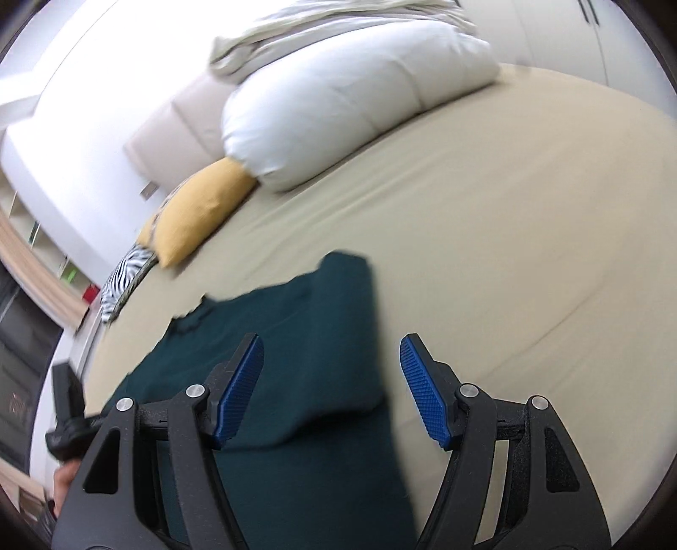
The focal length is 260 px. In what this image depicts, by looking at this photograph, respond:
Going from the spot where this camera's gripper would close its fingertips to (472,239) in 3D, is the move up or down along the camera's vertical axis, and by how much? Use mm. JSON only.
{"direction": "up", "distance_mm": 71}

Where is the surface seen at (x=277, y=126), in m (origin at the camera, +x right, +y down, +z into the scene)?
(-0.099, -0.259, 0.407)

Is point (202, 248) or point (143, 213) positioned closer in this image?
point (202, 248)

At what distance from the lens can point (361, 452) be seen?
0.160 m

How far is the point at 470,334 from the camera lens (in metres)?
0.187

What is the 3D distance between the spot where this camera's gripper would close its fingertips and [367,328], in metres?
0.103

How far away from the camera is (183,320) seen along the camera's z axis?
409 millimetres

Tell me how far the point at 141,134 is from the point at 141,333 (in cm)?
187.8

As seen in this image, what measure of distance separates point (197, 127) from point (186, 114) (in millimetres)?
144

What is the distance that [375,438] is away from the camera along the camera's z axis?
0.165 meters

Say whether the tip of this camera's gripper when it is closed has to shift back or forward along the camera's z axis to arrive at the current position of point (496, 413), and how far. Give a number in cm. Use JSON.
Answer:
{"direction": "back", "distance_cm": 6.9}

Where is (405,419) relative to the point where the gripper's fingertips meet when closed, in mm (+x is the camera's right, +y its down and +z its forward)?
(52, 73, 39)

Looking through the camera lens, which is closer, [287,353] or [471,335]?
[471,335]

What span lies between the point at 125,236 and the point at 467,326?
2542 mm

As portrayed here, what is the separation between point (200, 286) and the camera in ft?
1.561

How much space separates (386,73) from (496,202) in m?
0.327

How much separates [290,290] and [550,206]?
1.085 ft

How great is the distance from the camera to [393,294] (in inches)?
9.90

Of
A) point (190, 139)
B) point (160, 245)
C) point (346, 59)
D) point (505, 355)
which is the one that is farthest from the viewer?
point (190, 139)

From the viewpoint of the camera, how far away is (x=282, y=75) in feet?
1.280

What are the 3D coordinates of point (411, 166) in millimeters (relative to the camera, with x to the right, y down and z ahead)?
(125, -169, 382)

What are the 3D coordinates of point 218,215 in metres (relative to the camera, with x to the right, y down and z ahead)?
(-0.296, -0.148, 0.620)

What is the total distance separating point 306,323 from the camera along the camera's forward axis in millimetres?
277

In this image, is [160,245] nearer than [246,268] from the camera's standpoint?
No

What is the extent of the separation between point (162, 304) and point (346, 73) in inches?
24.84

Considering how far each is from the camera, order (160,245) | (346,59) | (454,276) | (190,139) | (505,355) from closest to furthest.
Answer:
(505,355) < (454,276) < (346,59) < (160,245) < (190,139)

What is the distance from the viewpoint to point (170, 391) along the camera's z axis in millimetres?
303
